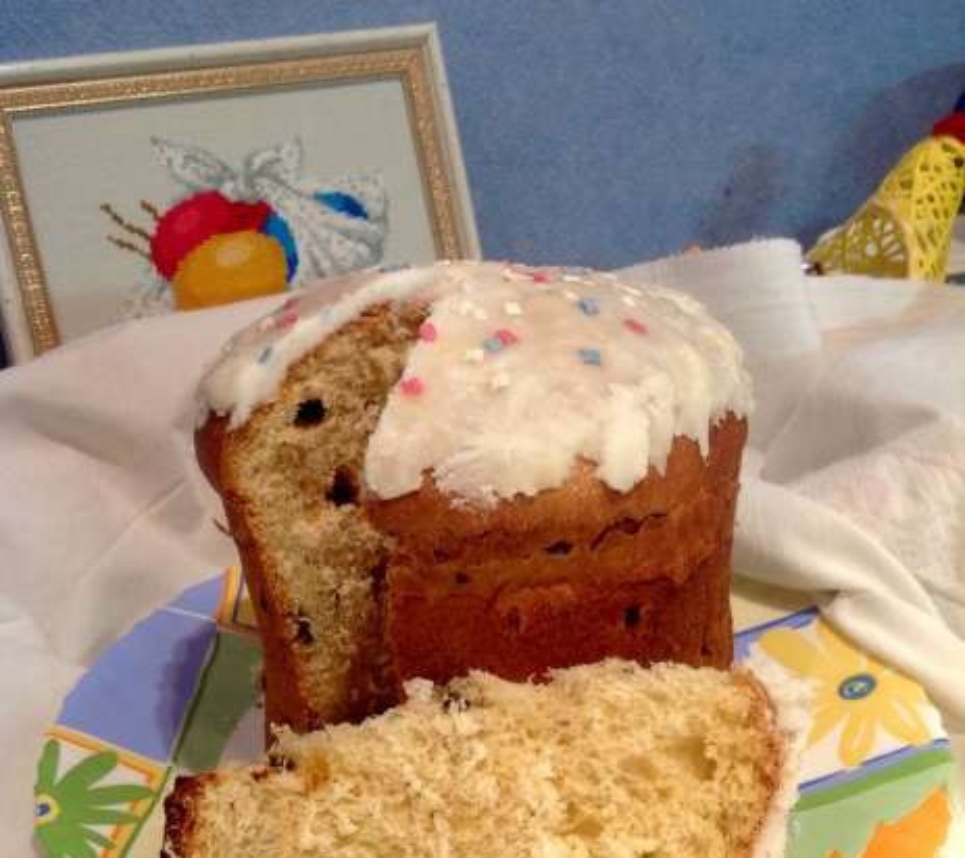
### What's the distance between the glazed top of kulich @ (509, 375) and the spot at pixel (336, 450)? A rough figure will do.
6 cm.

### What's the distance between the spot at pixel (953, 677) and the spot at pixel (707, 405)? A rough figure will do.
13 cm.

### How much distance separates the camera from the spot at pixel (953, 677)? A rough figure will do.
51 cm.

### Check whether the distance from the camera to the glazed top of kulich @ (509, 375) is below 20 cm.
No.

